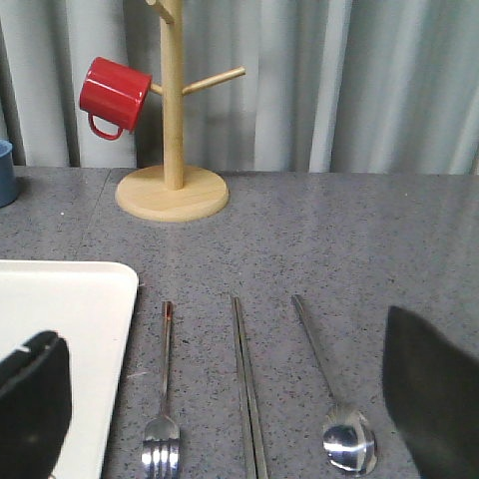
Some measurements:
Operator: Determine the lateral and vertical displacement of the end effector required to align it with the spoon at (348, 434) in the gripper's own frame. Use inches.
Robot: Move the gripper 3.4 inches right and 7.4 inches down.
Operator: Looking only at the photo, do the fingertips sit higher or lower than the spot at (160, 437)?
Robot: In the photo, the fingertips appear higher than the spot at (160, 437).
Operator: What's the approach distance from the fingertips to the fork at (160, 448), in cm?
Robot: Roughly 16.0 centimeters ahead of the tips.
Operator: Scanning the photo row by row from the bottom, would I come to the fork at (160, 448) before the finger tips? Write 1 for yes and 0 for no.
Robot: 1.
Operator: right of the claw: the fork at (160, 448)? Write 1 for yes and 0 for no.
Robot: 0
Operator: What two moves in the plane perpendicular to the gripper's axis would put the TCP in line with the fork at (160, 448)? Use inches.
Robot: Aligning the claw with the fork at (160, 448) in gripper coordinates takes 1.8 inches left and 7.2 inches down.
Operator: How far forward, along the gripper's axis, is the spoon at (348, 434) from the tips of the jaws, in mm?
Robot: Approximately 178 millimeters.
